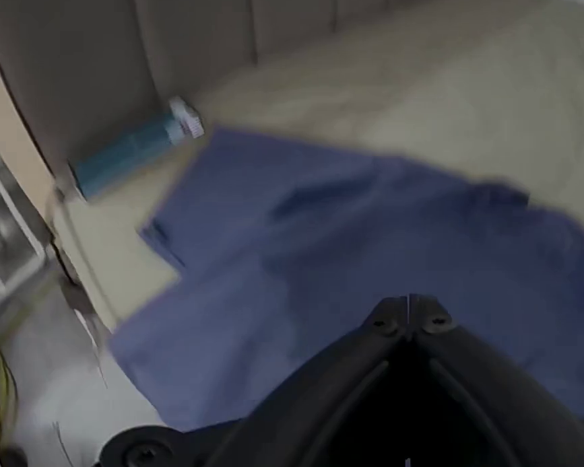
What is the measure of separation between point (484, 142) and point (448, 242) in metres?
0.150

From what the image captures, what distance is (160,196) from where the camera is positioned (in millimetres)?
345

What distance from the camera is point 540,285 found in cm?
24.2

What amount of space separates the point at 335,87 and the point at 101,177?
284 millimetres

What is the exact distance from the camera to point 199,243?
302mm

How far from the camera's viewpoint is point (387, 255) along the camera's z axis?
27.3 cm

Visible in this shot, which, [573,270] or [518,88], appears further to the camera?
[518,88]

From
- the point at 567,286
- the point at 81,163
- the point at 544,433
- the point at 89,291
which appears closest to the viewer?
the point at 544,433

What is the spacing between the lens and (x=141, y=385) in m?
0.247

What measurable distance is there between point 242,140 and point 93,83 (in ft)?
0.603

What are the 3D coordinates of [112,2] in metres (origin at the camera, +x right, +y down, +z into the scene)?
(-0.204, -0.219, 0.331)

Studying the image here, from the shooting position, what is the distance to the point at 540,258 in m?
0.251

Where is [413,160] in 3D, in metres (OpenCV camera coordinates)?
(0.112, -0.067, 0.340)

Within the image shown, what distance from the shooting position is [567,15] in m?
0.541

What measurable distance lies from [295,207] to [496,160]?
0.675 ft

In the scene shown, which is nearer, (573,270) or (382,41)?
(573,270)

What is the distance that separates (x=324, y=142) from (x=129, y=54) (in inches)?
9.59

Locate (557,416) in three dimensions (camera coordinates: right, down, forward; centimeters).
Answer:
(4.4, 3.7, 5.5)

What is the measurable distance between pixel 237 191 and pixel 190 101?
0.193 m

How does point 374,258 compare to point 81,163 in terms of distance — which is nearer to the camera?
point 374,258

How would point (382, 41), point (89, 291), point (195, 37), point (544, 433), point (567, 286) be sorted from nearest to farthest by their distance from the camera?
point (544, 433) < point (567, 286) < point (89, 291) < point (195, 37) < point (382, 41)

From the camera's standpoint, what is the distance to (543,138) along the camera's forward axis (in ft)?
1.126

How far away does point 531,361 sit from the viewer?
215 mm
